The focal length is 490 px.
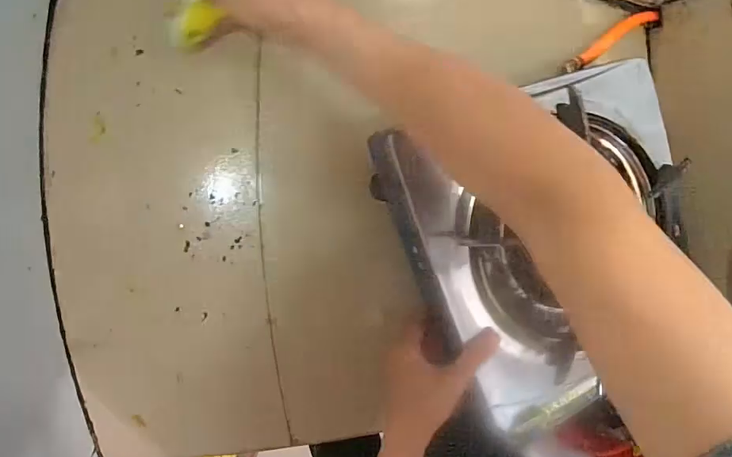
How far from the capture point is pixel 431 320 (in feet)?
1.378

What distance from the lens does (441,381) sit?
398 mm

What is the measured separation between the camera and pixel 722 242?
42.2 cm

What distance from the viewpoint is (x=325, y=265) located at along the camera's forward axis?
1.562 feet

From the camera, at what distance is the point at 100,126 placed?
0.422 m

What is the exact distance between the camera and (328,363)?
1.591ft

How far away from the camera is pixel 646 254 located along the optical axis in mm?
191

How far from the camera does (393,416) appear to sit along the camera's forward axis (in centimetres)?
39.9

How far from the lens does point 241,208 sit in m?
0.455
